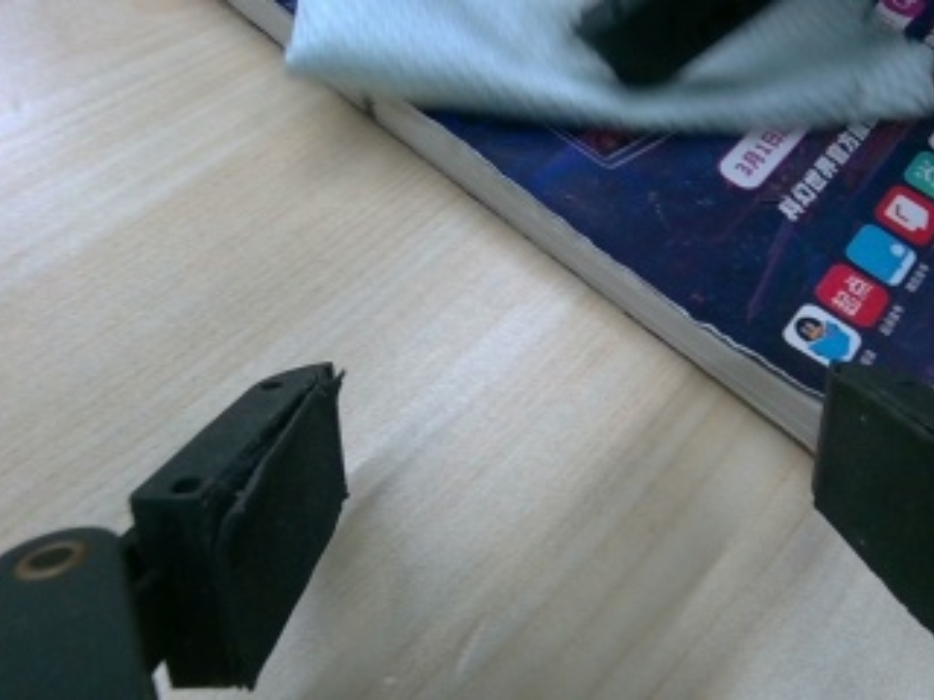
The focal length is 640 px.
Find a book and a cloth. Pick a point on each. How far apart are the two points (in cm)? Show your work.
Book: pixel (801, 249), depth ≈ 13.3 cm
Cloth: pixel (812, 68), depth ≈ 14.8 cm
Offset across the image ≈ 4.6 cm
Depth offset = 14.8 − 13.3 = 1.5 cm
Distance = √(offset across the image² + depth offset²) = √(4.6² + 1.5²) = 4.8 cm
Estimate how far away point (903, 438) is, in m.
0.073
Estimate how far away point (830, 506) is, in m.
0.087
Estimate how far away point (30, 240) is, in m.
0.128
